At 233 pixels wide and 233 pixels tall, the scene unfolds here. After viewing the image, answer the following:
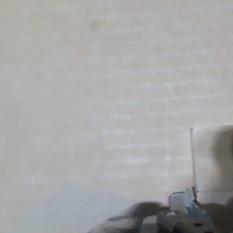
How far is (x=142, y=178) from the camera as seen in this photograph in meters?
0.224

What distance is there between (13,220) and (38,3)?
119 millimetres

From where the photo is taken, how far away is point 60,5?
0.770 feet

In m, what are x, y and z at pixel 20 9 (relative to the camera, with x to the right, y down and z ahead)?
(-0.053, -0.059, 0.238)

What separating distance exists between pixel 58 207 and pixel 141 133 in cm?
5.9

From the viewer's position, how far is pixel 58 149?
0.231 metres

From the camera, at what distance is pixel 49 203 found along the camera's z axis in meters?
0.230

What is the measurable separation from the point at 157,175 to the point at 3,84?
97 millimetres

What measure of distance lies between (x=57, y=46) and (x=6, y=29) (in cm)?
3.0

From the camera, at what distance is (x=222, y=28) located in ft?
0.728

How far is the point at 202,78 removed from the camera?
22.2cm

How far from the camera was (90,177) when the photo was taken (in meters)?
0.227

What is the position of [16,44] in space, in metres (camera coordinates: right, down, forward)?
(-0.055, -0.040, 0.237)

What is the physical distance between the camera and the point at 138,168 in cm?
22.4

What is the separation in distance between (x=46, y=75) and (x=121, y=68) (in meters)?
0.041

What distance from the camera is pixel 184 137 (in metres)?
0.222

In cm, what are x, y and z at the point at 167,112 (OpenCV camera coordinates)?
(2.7, -0.2, 22.4)

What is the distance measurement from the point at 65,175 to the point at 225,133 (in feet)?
0.289
